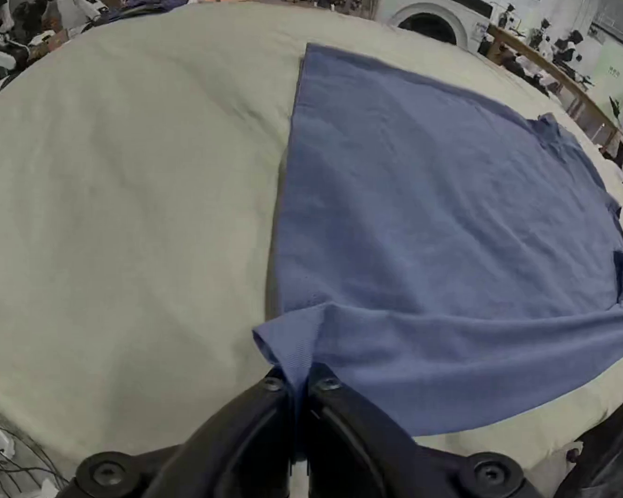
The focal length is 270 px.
The range from the camera to the point at column 113, row 77 is 24.1 cm.
Of the two, the point at column 185, row 97 and the point at column 265, row 39, the one nearest the camera is the point at column 185, row 97.
The point at column 404, row 66 lies at a distance from the point at column 249, row 51 of about 26.4 cm.
The point at column 139, row 417 lies at roughly 10.2 cm from the camera.
